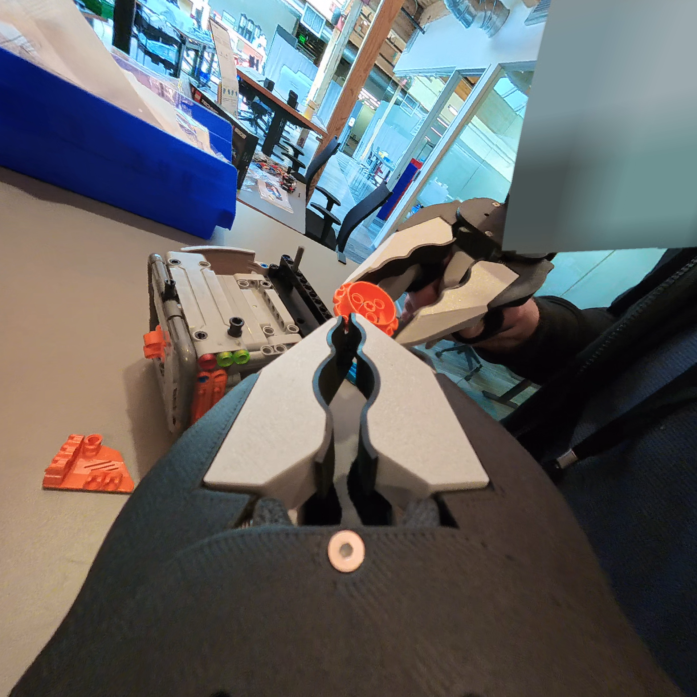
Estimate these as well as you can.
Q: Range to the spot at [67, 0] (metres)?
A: 0.221 metres
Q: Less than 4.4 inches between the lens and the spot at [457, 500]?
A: Yes
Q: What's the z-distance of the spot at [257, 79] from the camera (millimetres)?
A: 2121 millimetres
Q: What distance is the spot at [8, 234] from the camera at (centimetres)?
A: 23.6 centimetres
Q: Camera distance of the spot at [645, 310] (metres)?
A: 0.213 metres
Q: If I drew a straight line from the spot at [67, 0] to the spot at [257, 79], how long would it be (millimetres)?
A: 2579 millimetres
